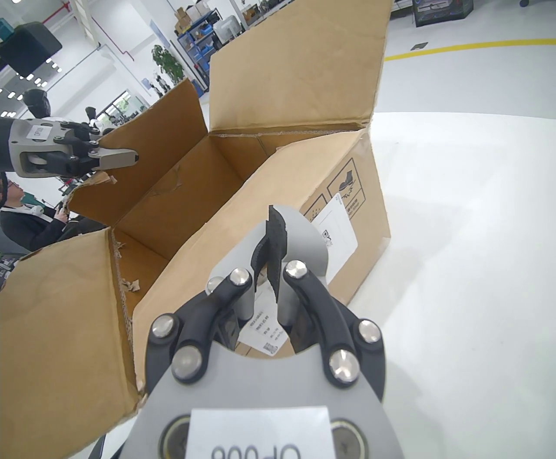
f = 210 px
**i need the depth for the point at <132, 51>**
543.0 cm.

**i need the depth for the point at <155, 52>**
526.0 cm.

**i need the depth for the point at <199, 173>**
36.2 cm.

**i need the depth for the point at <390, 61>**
173.9 cm.

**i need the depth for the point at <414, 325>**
19.7 cm.

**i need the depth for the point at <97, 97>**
563.0 cm.

